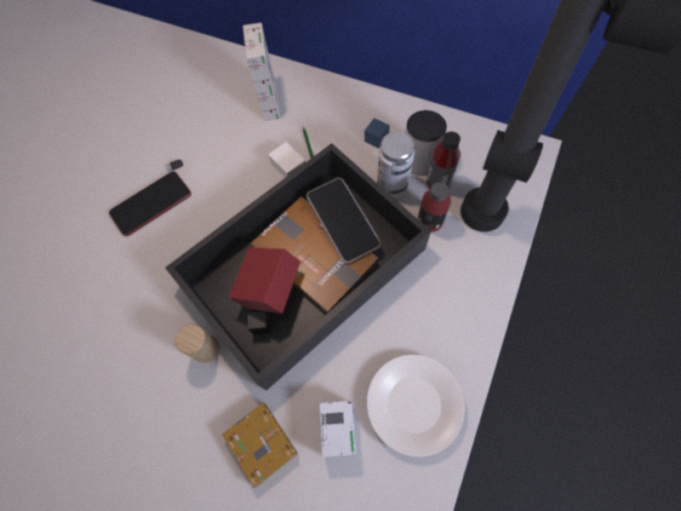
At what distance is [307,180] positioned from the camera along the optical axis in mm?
841

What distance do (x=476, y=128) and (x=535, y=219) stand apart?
238mm

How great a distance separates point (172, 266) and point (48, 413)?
12.41 inches

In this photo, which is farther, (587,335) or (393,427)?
(587,335)

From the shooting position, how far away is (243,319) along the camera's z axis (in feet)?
2.515

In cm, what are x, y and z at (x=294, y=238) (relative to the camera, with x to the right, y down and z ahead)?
(-8.4, -3.2, 79.9)

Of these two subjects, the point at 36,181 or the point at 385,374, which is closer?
the point at 385,374

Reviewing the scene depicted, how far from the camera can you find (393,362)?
2.330 feet

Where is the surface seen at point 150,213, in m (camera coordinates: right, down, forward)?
(-0.378, -0.084, 0.857)

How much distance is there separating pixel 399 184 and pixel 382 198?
0.054 meters

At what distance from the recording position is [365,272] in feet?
2.569

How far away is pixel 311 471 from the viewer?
2.189ft

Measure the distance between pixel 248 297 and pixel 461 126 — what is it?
0.581 m

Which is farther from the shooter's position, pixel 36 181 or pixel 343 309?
pixel 36 181

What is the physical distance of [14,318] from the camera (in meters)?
0.788

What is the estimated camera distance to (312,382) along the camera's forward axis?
28.39 inches

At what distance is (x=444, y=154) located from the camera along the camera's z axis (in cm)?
76.1
